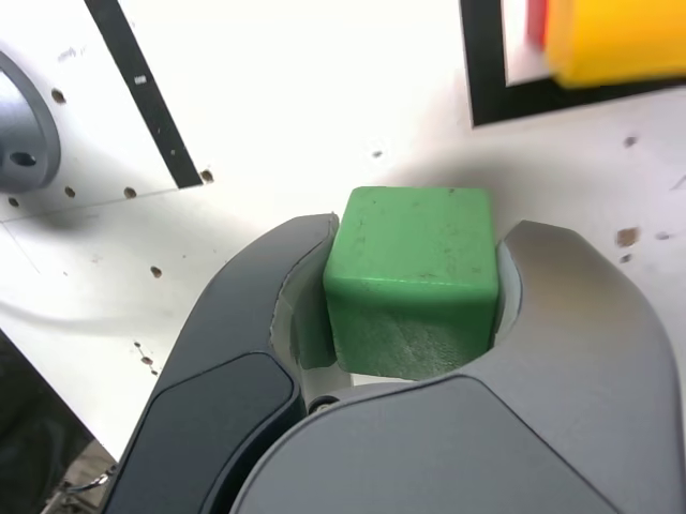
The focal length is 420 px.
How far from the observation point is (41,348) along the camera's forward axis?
42.5 cm

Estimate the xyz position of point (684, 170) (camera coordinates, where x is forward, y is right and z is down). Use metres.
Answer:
(0.207, 0.172, -0.043)

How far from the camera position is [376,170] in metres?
0.242

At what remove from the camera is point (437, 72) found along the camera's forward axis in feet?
0.678

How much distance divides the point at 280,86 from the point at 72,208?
19.5 cm

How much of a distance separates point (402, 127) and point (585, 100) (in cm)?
8.9

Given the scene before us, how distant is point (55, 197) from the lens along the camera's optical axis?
30.7 cm

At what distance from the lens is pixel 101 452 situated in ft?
7.206

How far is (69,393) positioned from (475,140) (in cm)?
49.7

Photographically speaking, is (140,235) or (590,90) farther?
(140,235)

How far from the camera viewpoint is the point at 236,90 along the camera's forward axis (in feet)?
0.767

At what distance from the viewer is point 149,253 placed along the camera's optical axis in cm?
31.8

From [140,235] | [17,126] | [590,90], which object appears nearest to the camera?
[590,90]

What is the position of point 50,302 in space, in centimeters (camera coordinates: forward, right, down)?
(37.9, -26.4, 4.1)

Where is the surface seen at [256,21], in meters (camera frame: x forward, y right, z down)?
(0.212, -0.042, -0.120)

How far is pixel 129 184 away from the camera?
0.939 feet

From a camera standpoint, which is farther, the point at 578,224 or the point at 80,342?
the point at 80,342

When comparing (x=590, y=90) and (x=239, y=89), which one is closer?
(x=590, y=90)

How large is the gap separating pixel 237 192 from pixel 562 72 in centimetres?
19.6

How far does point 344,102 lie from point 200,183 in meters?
0.111

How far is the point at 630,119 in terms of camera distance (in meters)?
0.200

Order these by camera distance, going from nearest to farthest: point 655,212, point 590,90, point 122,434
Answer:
point 590,90 → point 655,212 → point 122,434

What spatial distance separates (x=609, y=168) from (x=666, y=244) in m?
0.059
